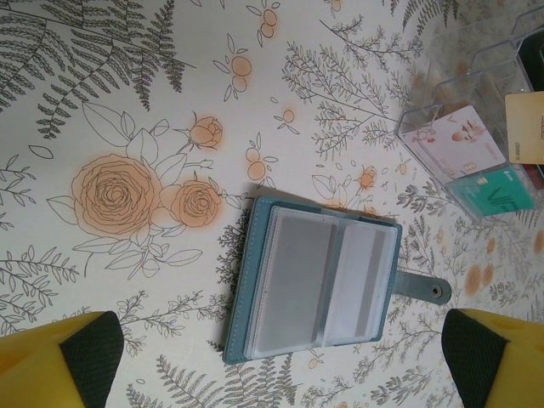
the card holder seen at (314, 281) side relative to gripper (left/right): right
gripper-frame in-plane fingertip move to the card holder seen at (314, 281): 1.0 inches right / 3.0 inches down
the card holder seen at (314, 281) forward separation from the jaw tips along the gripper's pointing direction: 4.4 inches
